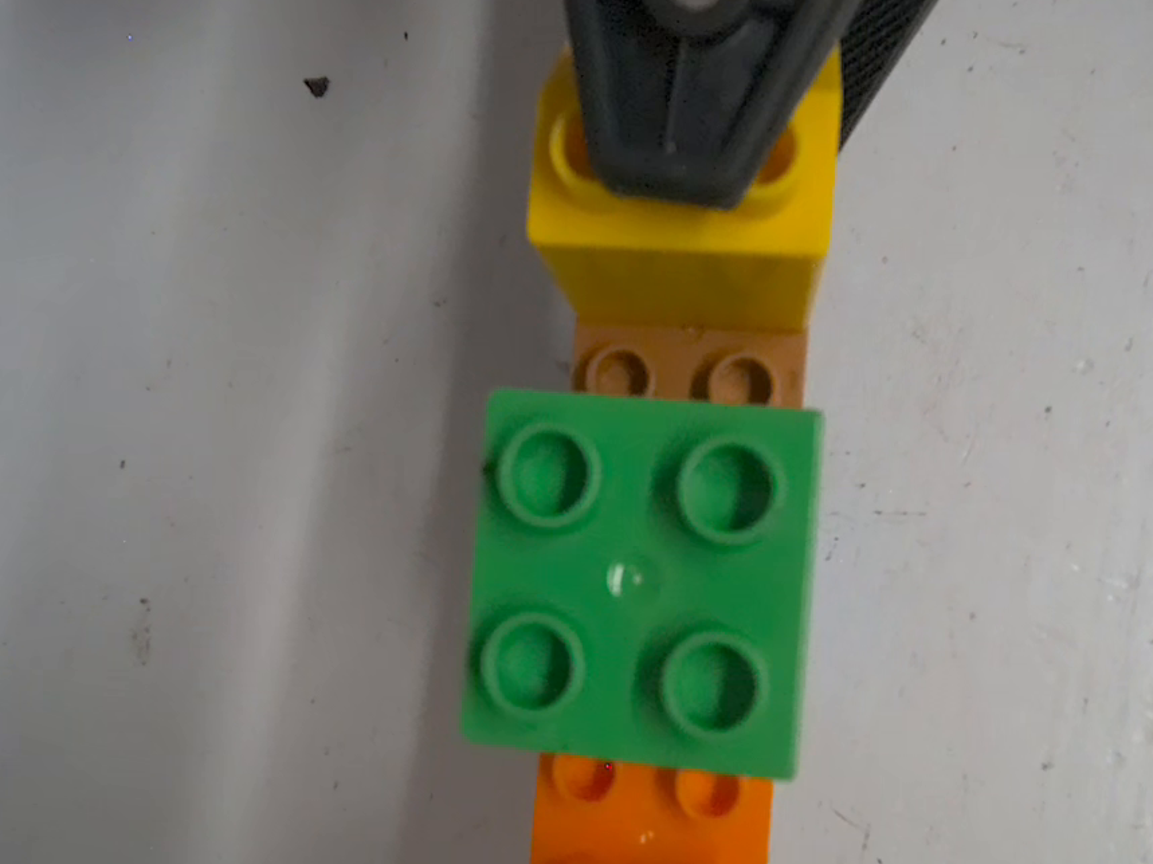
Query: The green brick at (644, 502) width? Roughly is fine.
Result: 0.03 meters or so.
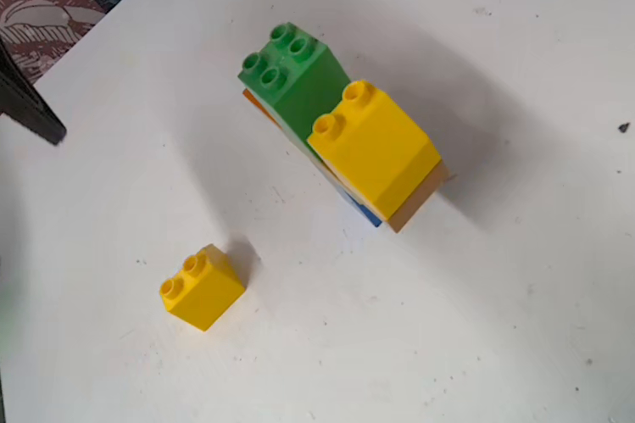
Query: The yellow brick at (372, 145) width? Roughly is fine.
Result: 0.04 meters or so.
